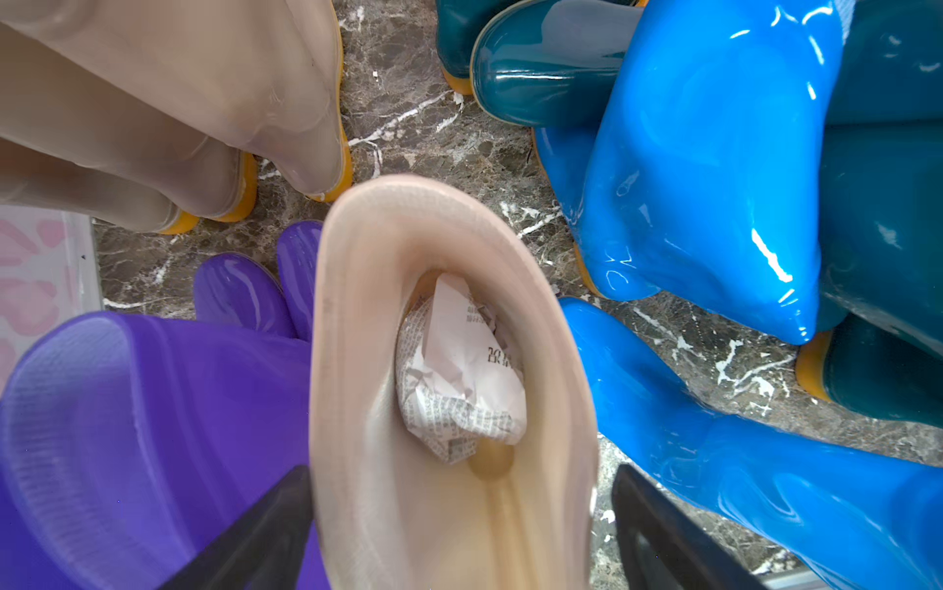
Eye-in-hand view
(1) Report the depth value at the purple rain boot located at <237, 293>. Report lengths in centimeters. Reply in plain English.
Solution: It's 32.3 cm away.
(2) By how much, and which way, is the purple rain boot located at <237, 293> off to the side of the gripper (centimeters)? Reply in plain English.
Solution: Approximately 21.8 cm to the left.
